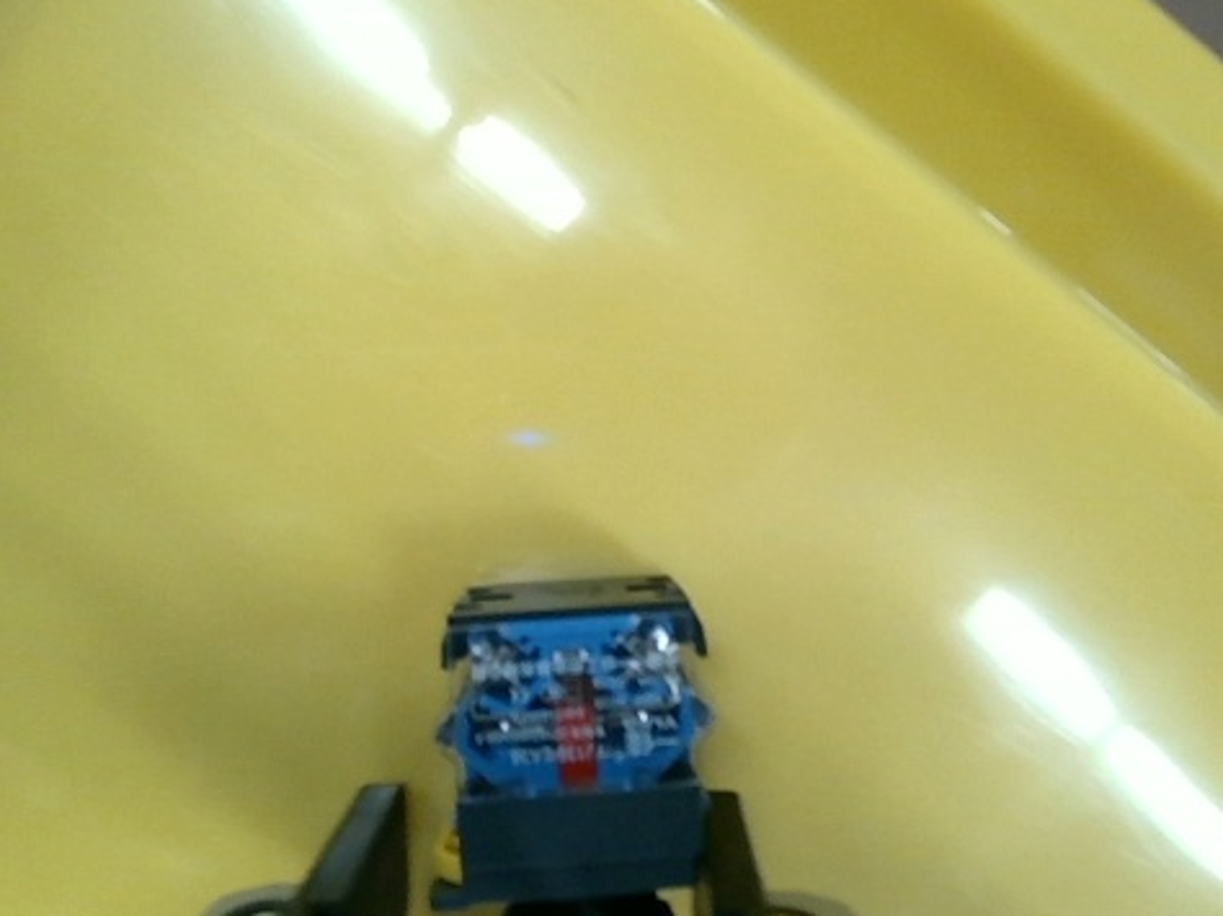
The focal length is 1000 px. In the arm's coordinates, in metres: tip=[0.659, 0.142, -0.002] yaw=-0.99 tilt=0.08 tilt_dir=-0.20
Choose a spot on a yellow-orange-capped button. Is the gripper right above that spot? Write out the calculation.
Yellow-orange-capped button: at (563, 734)
Spot straight below the gripper: (554, 844)
Offset right in the image ≈ 0.002 m
Offset up in the image ≈ 0.029 m
Image right, in the arm's axes = (cos(yaw), sin(yaw)) = (cos(-0.99), sin(-0.99)) = (0.549, -0.836)
Image up, in the arm's axes = (-sin(yaw), cos(yaw)) = (0.836, 0.549)
Move = offset right * image right + offset up * image up = 0.002 * (0.549, -0.836) + 0.029 * (0.836, 0.549) = (0.025, 0.014) m
Goal = tip + move = (0.659, 0.142) + (0.025, 0.014) = (0.684, 0.156) m
Length of the move = sqrt(0.025^2 + 0.014^2) = 0.029 m
Lined up (within 0.02 m)? 0.029 >= 0.02, so no
